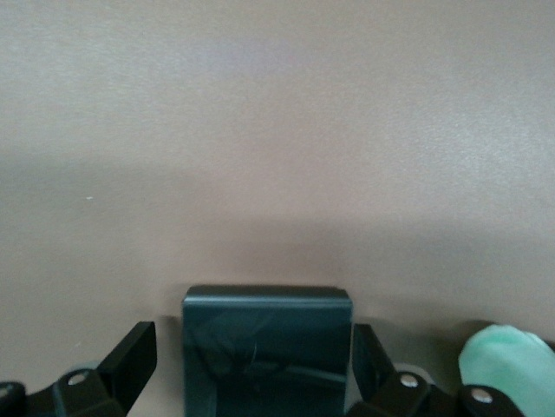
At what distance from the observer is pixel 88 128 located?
14.2 centimetres

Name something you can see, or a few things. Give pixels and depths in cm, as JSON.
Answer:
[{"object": "phone", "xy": [266, 347], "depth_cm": 14.6}]

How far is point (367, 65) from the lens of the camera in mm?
142

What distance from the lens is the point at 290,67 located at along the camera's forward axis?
0.463ft

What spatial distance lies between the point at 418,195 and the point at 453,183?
0.055ft

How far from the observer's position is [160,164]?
0.145 m

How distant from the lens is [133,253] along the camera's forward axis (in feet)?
0.494

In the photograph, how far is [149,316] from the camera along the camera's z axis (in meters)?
0.155

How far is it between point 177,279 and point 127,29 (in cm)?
10.8

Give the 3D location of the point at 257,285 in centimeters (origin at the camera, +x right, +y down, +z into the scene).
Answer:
(-1.0, 3.5, 15.5)

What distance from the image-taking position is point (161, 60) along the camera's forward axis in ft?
0.456

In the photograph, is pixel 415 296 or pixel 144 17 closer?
pixel 144 17

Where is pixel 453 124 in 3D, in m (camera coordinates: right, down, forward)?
(0.077, -0.037, 0.147)

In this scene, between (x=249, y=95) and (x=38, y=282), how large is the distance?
12.7cm

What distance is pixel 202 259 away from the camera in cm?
15.2

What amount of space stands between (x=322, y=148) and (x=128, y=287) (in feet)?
0.353
